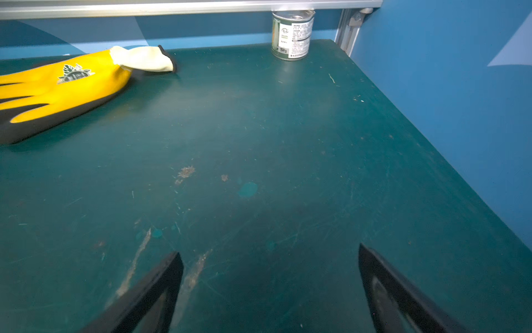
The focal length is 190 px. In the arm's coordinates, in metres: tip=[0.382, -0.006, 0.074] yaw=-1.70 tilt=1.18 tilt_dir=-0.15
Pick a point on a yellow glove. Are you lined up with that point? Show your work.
Yellow glove: at (47, 94)
Where the gripper would land if it went straight down: (262, 288)
Offset right in the image ≈ -0.272 m
Offset up in the image ≈ 0.181 m
Image right, in the arm's axes = (cos(yaw), sin(yaw)) = (cos(-1.70), sin(-1.70)) = (-0.129, -0.992)
Image up, in the arm's axes = (-sin(yaw), cos(yaw)) = (0.992, -0.129)
Move = offset right × image right + offset up × image up = -0.272 × (-0.129, -0.992) + 0.181 × (0.992, -0.129) = (0.215, 0.246) m
New position = tip + move = (0.382, -0.006) + (0.215, 0.246) = (0.597, 0.240) m
Distance to move = √(0.215² + 0.246²) = 0.327 m
Lined up (within 0.02 m)? 0.327 ≥ 0.02, so no
